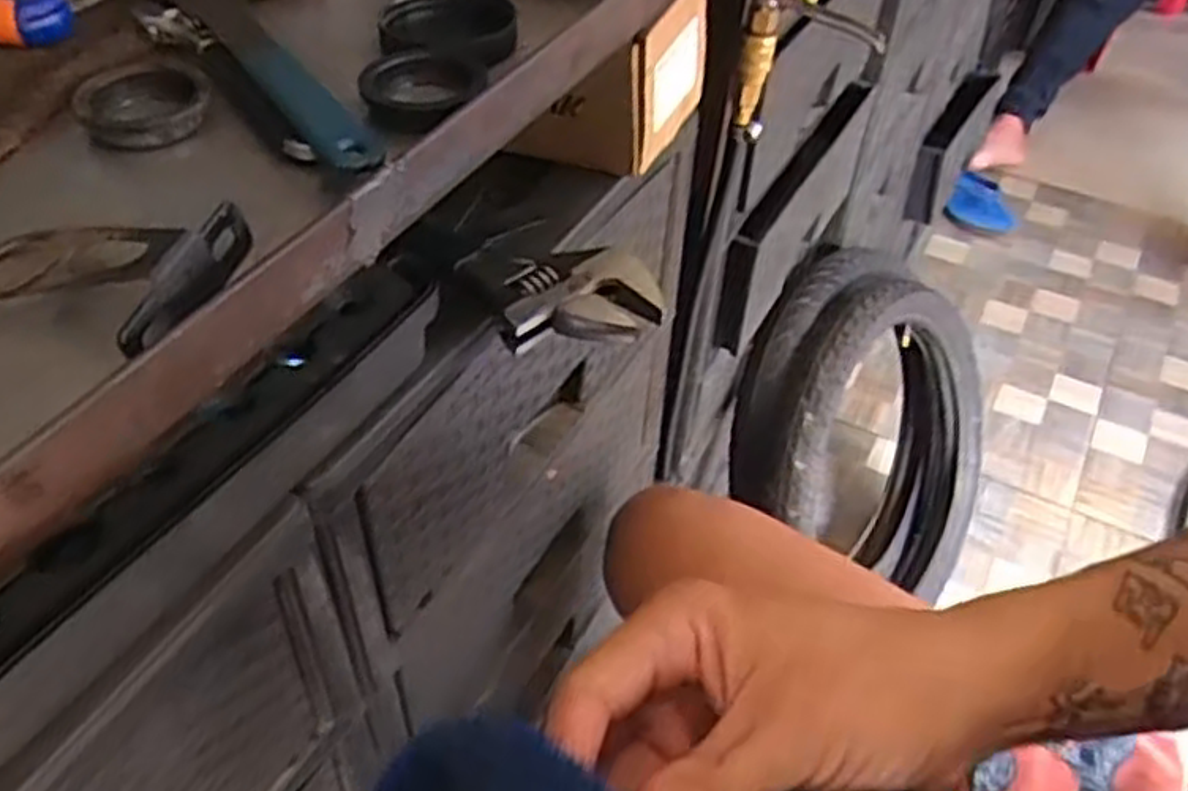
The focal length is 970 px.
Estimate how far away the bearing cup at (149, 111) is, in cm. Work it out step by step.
Edges: (76, 119), (211, 91)
Physical size ≈ 5.0 cm
Size in the image = √((211 - 76)² + (119 - 91)²) = 138 px
Depth = focal length × physical size / size in the image = 970 × 5.0 / 138 = 35.1 cm
